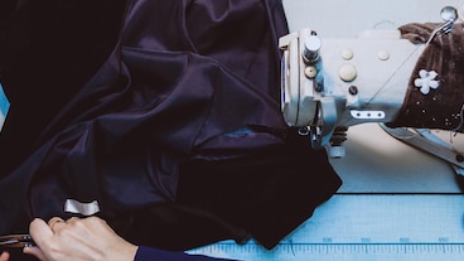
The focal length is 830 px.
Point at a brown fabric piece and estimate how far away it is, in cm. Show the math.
Position in the image: (450, 76)
Edge pixels: (439, 127), (459, 23)
Apparent size = √((459 - 439)² + (127 - 23)²) = 106 px
Actual size ≈ 11.6 cm
Distance = focal length · actual size / apparent size = 830 · 11.6 / 106 = 90.8 cm
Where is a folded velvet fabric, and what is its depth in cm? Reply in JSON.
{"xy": [141, 92], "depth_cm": 101.2}
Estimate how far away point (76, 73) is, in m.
1.008
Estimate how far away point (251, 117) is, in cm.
99.8
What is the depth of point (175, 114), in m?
0.984
